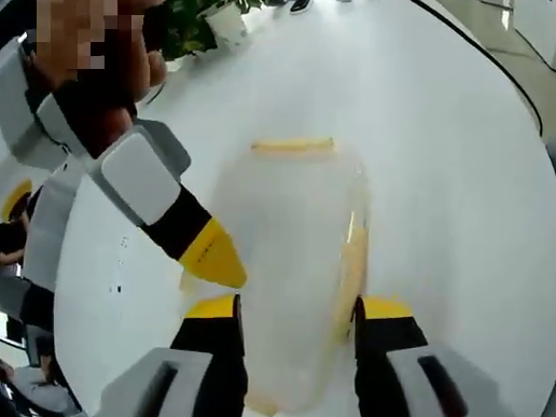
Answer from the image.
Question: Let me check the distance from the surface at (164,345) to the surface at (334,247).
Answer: 24.3 centimetres.

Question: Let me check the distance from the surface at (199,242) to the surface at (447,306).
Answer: 18.2 centimetres.

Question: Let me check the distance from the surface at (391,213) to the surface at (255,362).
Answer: 18.5 centimetres.

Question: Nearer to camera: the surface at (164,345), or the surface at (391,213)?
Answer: The surface at (391,213).

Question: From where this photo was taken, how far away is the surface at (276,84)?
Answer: 31.2 centimetres.

